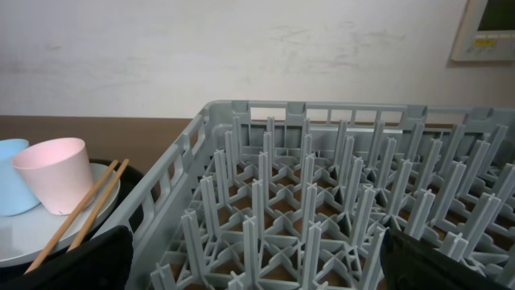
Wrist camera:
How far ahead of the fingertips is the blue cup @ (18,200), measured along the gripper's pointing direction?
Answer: 20.5 centimeters
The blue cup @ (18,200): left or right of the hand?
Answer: left
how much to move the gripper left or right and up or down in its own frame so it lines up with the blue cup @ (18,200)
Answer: left by 31.3 centimeters, down by 13.8 centimeters
